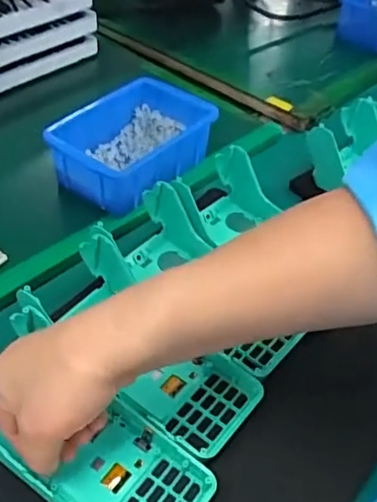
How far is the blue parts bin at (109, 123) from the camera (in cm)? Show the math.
Endpoints: (60, 184), (210, 103)
True size ≈ 16.4 cm
Apparent size = √((210 − 60)² + (184 − 103)²) = 170 px
Focal length ≈ 550 px
Distance = focal length × true size / apparent size = 550 × 16.4 / 170 = 53.1 cm
